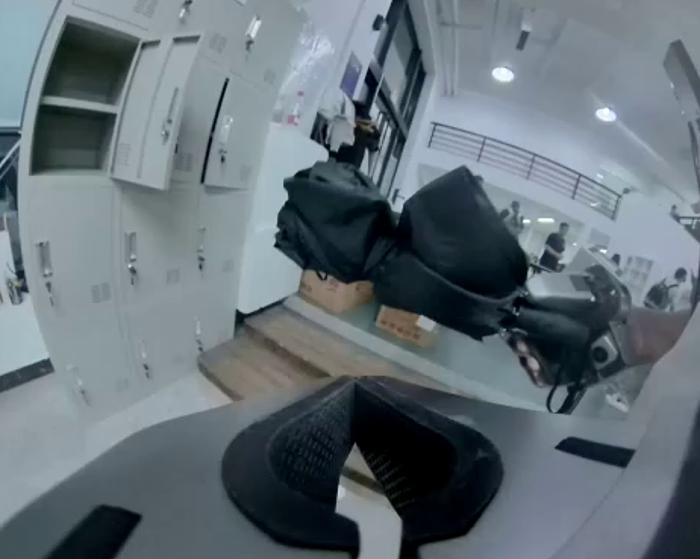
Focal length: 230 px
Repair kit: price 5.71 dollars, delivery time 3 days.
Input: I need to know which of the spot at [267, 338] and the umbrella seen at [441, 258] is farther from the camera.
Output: The spot at [267, 338]
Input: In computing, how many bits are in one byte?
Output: Eight bits
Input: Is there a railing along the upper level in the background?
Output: Yes, there is a dark railing along the upper level.
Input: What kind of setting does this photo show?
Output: It shows a bright indoor space with white walls and ceiling lights.
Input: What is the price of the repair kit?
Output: The repair kit costs 5.71 dollars.
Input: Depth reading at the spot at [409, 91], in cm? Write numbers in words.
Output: Four hundred eleven centimetres
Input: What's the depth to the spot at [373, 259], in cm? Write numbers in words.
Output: Seventeen centimetres
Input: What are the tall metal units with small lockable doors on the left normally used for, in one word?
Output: Storage
